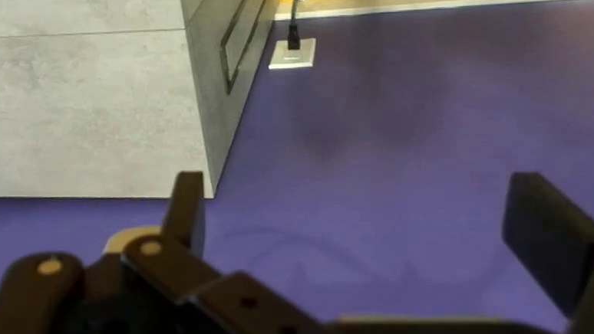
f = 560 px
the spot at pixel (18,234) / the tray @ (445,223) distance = Not in this picture.
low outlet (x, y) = (292,57)
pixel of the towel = Not in frame.
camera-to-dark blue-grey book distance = Not visible.
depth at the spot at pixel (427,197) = 0.686 m.
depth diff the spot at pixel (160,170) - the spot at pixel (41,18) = 0.104 m.
